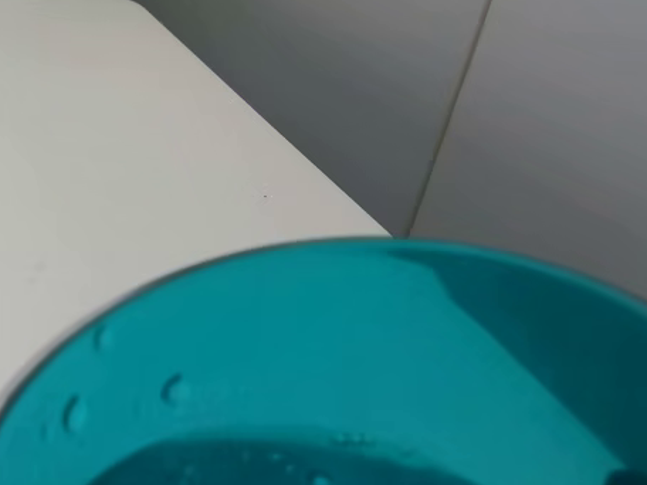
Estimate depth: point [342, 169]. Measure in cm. 60.8
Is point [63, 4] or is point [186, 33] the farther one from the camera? point [186, 33]
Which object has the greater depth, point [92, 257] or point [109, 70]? point [109, 70]
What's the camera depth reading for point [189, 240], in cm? 37.1
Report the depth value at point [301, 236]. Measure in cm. 39.5
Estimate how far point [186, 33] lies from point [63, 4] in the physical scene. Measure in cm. 16.8
